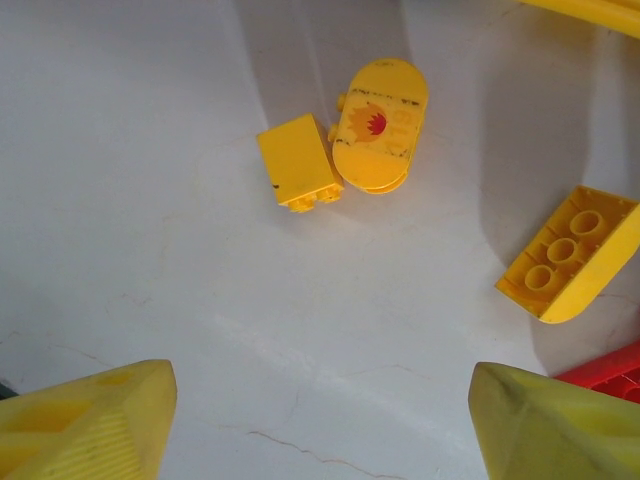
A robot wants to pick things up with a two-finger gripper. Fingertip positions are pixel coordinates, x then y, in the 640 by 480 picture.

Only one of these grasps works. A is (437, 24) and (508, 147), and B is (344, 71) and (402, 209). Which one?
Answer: B

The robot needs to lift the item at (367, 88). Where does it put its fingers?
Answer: [[323, 98], [389, 214]]

